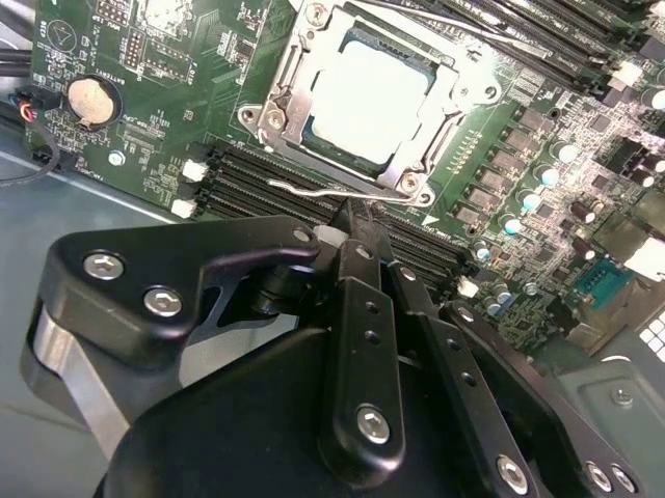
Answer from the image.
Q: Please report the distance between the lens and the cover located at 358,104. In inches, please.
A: The cover located at 358,104 sits about 7.0 inches away.
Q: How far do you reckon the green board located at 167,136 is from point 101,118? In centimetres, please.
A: ~2.9 centimetres
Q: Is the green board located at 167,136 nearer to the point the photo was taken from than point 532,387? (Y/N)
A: N
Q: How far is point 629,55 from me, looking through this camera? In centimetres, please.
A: Estimated at 15.9 centimetres.
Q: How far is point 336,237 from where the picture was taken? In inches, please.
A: Its depth is about 5.1 inches.
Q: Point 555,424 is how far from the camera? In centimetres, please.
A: Roughly 8.7 centimetres from the viewpoint.
